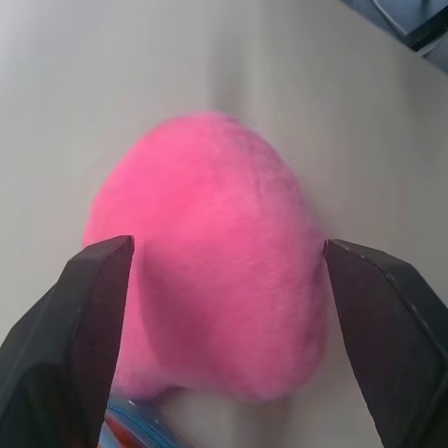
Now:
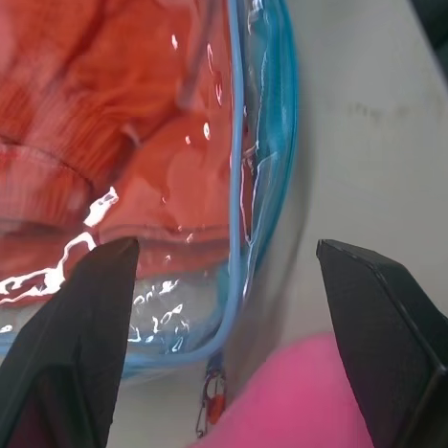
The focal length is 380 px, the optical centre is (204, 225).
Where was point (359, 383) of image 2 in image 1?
on the gripper
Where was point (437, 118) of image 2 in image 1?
out of view
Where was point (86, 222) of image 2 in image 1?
out of view
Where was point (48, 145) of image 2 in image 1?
out of view
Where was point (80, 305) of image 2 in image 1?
on the gripper
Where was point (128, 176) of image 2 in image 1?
out of view
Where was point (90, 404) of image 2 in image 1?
on the gripper
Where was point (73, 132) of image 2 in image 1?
out of view
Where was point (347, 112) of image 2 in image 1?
out of view
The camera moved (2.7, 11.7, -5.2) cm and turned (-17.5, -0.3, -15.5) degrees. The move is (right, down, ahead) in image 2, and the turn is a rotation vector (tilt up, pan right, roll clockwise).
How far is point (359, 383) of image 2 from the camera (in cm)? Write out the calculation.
Same point in image 1: it moves with the camera, so can't triangulate
Estimated depth: about 8.0 cm
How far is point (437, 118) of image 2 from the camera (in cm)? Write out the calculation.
Same point in image 1: out of view, so can't triangulate
Estimated depth: about 17.4 cm
